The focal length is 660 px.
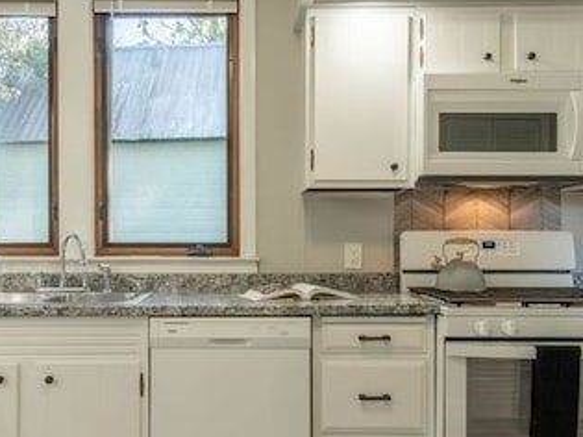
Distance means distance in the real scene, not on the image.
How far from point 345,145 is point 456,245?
27.1 inches

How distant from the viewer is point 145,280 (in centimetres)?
300

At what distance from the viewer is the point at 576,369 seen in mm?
2407

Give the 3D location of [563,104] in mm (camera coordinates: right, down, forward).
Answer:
(1056, -443, 2717)

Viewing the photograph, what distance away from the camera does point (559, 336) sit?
2441mm

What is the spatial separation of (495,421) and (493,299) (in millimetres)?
440

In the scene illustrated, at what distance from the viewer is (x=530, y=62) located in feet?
9.32

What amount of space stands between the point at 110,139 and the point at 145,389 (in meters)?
1.25

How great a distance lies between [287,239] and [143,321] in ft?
2.95

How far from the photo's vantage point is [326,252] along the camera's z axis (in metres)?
3.09

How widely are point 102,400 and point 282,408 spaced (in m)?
0.67

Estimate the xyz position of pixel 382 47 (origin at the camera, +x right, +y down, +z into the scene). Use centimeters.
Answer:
(36, -70, 279)

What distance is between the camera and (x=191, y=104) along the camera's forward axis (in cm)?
312

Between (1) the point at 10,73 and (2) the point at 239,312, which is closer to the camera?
(2) the point at 239,312

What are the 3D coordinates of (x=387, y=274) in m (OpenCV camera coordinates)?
(0.43, 0.26, 3.07)

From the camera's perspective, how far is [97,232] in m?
3.03

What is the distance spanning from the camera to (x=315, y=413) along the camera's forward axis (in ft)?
8.13

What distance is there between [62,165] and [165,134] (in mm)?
507

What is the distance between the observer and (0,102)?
3041 mm

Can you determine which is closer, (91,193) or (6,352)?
(6,352)
